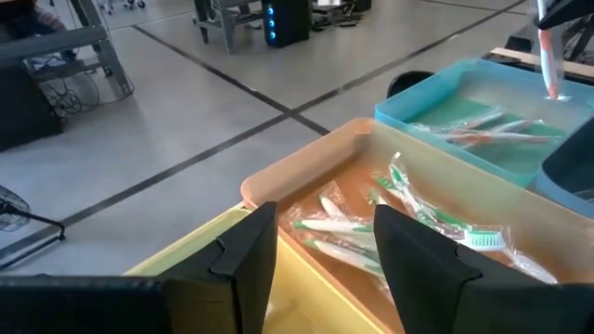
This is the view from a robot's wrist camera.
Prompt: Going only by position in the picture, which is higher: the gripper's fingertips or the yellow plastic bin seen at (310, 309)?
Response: the gripper's fingertips

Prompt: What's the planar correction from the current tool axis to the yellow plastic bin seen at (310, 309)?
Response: left 0.0 inches, down 5.3 inches

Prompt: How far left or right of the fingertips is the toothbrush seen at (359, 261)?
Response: right 1.7 inches

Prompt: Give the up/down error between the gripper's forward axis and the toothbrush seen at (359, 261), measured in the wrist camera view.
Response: down 4.4 inches

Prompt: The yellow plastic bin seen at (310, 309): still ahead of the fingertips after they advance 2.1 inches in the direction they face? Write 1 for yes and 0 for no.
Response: 1

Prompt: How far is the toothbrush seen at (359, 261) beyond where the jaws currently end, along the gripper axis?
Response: ~5.0 inches

